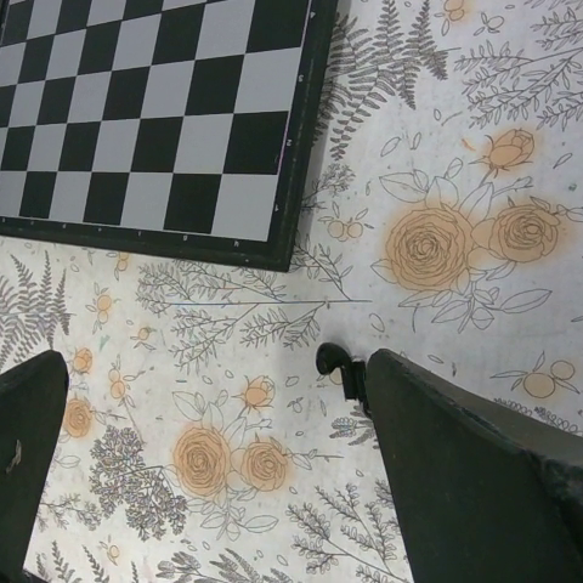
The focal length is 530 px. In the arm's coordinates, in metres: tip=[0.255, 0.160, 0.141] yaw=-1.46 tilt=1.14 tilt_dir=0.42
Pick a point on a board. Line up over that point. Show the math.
Board: pixel (147, 115)
Where the gripper would land: (368, 372)
Offset right in the picture: about -0.126 m
Offset up in the picture: about 0.163 m
Picture right, in the arm's axes = (cos(yaw), sin(yaw)) = (cos(-1.46), sin(-1.46)) = (0.111, -0.994)
Picture up, in the arm's axes = (-sin(yaw), cos(yaw)) = (0.994, 0.111)
Move = offset right * picture right + offset up * picture up = -0.126 * (0.111, -0.994) + 0.163 * (0.994, 0.111) = (0.148, 0.143) m
New position = tip + move = (0.255, 0.160) + (0.148, 0.143) = (0.403, 0.303) m
Length of the move = sqrt(0.148^2 + 0.143^2) = 0.206 m
Lined up before moving (within 0.02 m)? 0.206 >= 0.02, so no
